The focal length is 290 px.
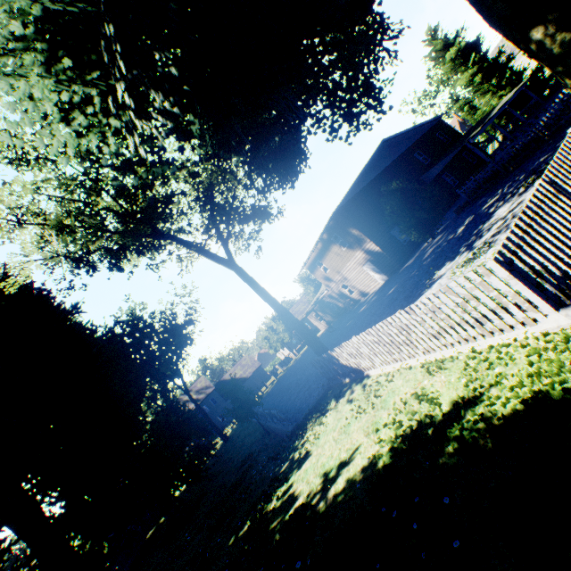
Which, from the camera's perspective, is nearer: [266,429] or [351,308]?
[266,429]

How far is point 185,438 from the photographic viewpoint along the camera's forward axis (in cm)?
2144

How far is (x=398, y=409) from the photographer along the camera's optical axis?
593cm

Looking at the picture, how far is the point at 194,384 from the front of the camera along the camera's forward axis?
6234 cm

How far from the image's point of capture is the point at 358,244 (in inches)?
958

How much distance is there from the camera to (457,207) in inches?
753

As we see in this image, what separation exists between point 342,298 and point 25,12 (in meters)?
28.8

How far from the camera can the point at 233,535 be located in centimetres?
835

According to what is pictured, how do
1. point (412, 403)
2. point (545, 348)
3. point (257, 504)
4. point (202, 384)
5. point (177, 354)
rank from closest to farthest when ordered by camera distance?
point (545, 348) < point (412, 403) < point (257, 504) < point (177, 354) < point (202, 384)

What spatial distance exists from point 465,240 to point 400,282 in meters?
5.86

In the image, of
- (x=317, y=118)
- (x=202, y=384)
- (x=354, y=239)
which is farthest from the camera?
(x=202, y=384)

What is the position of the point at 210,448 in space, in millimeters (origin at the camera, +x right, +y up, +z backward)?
(-5789, -12502, -21922)

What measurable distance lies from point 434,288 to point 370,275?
49.8 feet

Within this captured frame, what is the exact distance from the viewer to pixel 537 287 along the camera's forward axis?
164 inches

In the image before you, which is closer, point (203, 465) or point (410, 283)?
point (410, 283)

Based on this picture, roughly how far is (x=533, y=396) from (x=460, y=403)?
123 centimetres

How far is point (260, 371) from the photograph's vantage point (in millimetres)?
61875

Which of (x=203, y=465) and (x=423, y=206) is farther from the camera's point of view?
(x=203, y=465)

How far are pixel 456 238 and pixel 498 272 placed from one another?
11.6 m

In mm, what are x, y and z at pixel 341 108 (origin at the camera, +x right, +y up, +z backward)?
(2666, 8466, -13648)

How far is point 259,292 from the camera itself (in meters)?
19.7

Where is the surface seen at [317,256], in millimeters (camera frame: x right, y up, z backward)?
(3283, 3006, -29594)

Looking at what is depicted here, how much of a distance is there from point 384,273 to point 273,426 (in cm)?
1524
